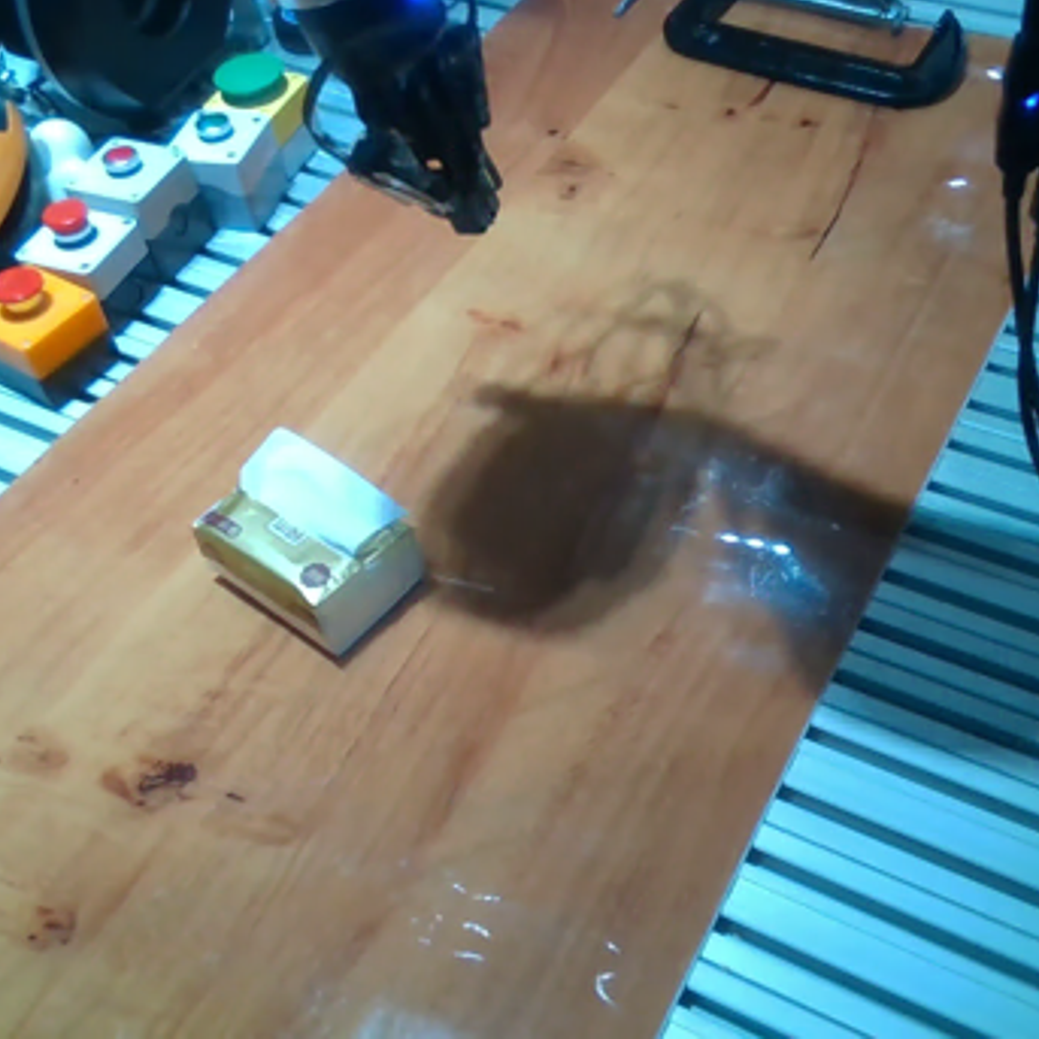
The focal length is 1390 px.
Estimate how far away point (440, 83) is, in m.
0.785
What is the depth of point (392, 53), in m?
0.731
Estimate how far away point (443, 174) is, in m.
0.804
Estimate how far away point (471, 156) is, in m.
0.825
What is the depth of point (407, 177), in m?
0.770
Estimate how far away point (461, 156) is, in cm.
82.8
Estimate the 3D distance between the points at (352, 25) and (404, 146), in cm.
9.4
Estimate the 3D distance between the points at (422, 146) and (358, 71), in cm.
6.9
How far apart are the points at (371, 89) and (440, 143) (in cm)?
5.6
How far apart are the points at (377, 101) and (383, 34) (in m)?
0.038
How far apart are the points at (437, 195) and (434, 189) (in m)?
0.005
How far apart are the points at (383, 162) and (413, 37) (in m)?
0.067
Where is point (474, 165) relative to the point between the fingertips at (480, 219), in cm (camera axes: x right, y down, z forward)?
0.0, -2.7, -2.7
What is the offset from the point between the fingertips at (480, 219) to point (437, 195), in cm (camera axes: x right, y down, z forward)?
-1.7, -0.2, -5.9
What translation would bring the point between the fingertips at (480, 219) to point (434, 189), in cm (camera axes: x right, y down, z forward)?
-1.8, -0.5, -6.3
